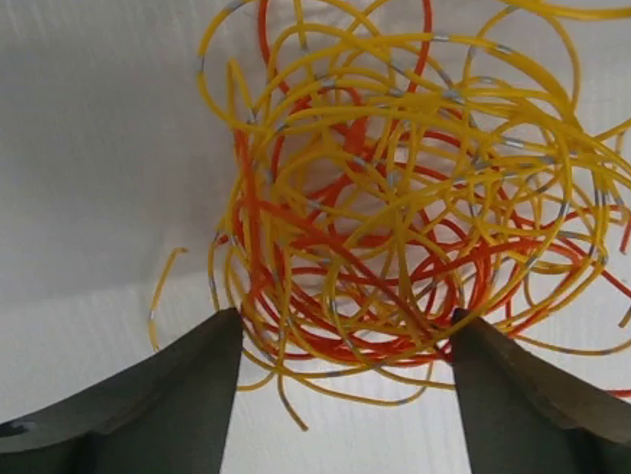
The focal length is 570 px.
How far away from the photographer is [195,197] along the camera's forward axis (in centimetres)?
15.6

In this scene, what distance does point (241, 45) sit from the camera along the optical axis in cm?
14.0

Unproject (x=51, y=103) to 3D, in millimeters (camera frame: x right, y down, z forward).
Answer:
(-63, -32, 140)

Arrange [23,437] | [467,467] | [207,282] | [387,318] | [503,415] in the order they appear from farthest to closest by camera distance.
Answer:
[467,467] > [207,282] > [387,318] > [503,415] > [23,437]

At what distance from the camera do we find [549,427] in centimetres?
7.2

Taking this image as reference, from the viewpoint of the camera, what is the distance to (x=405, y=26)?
0.144 m

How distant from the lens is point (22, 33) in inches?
5.22

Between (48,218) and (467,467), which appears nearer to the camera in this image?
(48,218)

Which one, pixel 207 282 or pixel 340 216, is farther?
pixel 207 282

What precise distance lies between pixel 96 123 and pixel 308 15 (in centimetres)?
5.8

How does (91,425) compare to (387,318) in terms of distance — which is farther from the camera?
(387,318)

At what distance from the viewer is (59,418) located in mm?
79

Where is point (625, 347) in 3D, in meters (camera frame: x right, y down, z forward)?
(0.118, 0.042, 0.206)

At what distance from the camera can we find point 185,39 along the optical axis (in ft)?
0.453

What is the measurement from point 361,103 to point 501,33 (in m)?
0.044

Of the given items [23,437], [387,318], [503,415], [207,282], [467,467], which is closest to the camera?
[23,437]

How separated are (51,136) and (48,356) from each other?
0.223 feet

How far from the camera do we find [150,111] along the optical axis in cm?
14.4

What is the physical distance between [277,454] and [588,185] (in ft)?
0.463

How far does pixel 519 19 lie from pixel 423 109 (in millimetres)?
41

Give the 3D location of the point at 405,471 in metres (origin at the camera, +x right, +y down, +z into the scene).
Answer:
(0.036, 0.094, 0.222)

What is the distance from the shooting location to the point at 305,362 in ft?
0.602
